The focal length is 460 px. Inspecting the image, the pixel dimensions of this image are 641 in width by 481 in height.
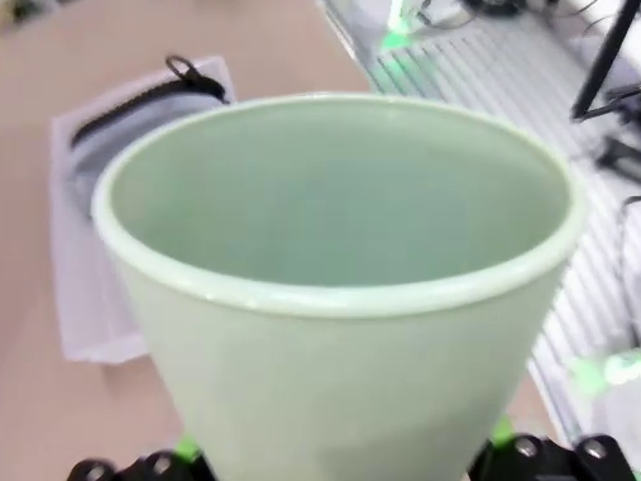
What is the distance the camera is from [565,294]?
1.841ft

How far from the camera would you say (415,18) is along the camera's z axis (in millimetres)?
748

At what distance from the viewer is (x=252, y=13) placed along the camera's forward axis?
61.5cm

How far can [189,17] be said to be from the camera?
621 millimetres

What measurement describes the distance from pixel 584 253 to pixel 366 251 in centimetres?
58.5

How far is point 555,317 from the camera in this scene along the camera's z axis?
1.801ft

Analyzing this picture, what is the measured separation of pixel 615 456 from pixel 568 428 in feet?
1.618

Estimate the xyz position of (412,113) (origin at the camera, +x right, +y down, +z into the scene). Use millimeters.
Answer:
(23, -32, 111)

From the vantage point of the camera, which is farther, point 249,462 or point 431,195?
point 431,195

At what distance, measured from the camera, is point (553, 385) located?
0.506 meters

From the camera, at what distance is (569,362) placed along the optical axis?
518 mm

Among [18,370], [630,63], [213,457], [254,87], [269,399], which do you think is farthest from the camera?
[630,63]

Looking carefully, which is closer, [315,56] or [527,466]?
[527,466]

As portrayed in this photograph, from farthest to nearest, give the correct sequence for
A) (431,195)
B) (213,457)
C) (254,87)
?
(254,87), (431,195), (213,457)

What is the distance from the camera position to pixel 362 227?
126 millimetres

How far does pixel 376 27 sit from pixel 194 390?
817 mm

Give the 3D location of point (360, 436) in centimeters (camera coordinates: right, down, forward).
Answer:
(0.6, 3.0, 6.7)

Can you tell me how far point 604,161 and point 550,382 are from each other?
368 mm

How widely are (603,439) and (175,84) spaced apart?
44.1cm

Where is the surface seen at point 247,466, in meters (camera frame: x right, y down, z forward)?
(-0.014, 0.044, 0.080)

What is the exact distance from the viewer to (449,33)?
30.55 inches

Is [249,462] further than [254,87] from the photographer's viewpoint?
No
